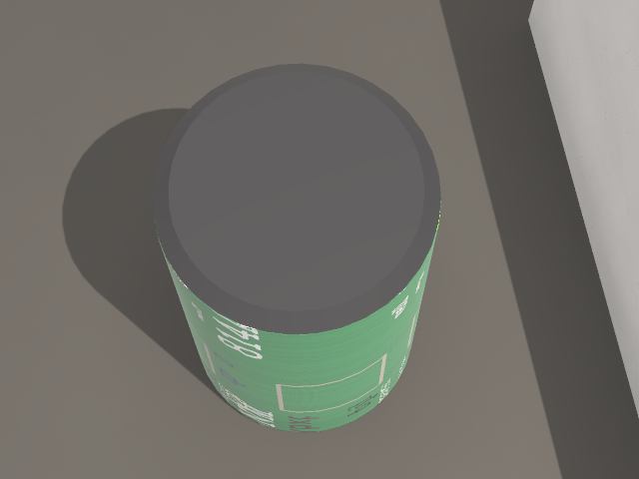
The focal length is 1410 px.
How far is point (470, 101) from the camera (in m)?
0.459
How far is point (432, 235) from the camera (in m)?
0.319
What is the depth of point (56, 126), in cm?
45.7
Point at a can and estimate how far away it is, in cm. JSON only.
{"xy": [299, 240], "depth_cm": 31.5}
